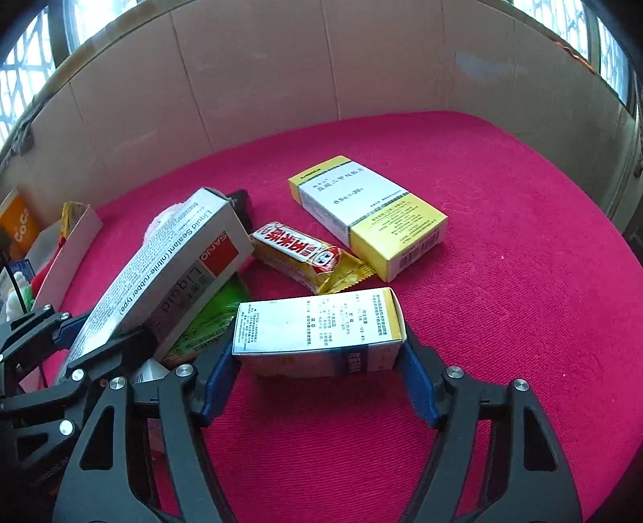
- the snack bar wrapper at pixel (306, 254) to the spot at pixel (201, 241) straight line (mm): 57
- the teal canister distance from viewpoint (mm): no teal canister visible
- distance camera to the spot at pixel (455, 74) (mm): 283
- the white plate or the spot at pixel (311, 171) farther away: white plate not visible
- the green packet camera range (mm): 130
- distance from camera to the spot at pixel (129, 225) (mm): 248
